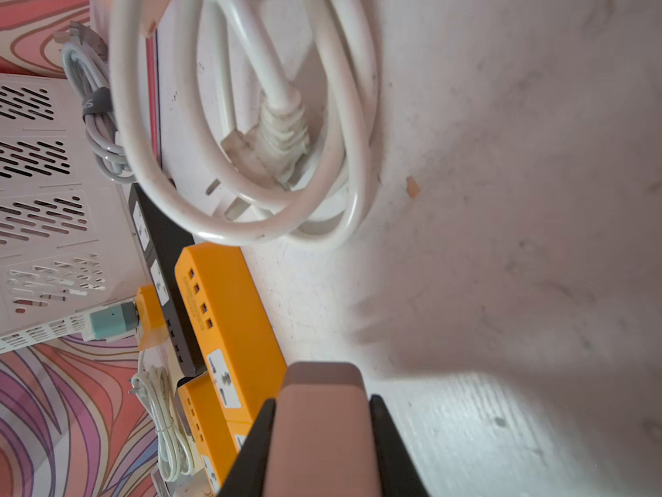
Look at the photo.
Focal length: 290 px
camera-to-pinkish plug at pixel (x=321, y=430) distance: 73 mm
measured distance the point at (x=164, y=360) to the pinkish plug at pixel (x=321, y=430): 482 mm
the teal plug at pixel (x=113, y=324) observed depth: 347 mm
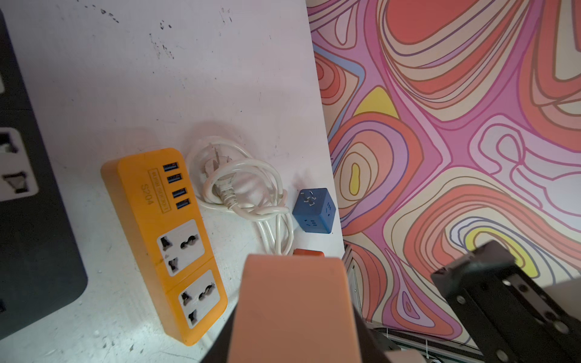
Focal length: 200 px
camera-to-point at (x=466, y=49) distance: 434 mm
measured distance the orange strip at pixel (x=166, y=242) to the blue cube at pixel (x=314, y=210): 255 mm
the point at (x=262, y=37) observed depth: 347 mm
